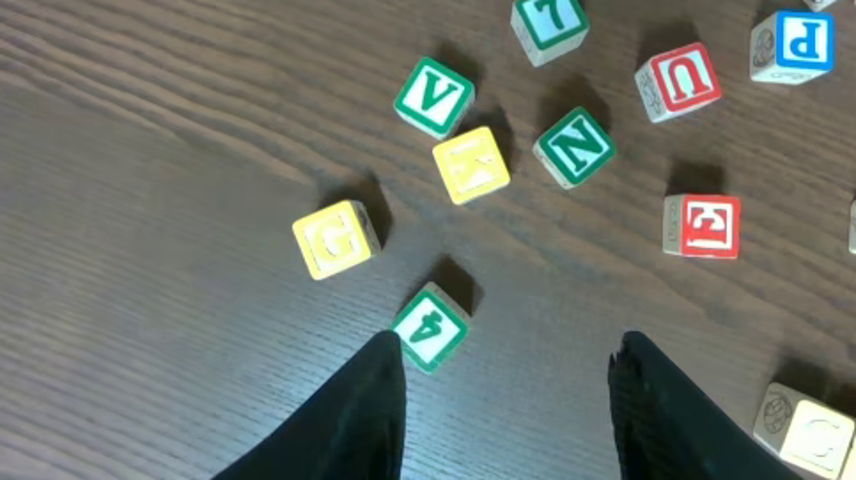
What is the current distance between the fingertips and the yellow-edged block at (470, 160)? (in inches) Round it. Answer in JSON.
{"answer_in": 7}
